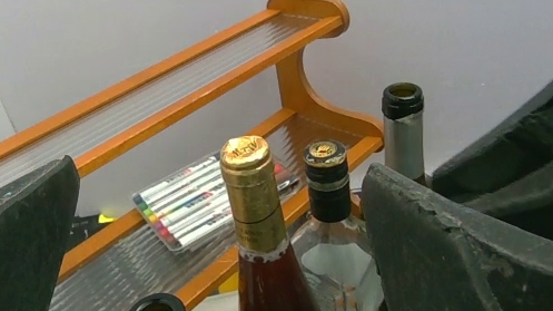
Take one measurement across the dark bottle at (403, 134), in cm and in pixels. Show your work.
Actual size ≈ 2.6 cm
Edge pixels: (385, 135), (422, 133)
Apparent size = √((422 - 385)² + (135 - 133)²) = 37 px
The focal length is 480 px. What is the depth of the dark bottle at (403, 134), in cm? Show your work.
Distance from the camera = focal length × actual size / apparent size = 480 × 2.6 / 37 = 33.7 cm
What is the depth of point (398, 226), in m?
0.12
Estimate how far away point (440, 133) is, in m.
0.68
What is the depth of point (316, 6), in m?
0.51
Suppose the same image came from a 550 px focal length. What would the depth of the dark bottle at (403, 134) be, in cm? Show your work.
Distance from the camera = focal length × actual size / apparent size = 550 × 2.6 / 37 = 38.6 cm
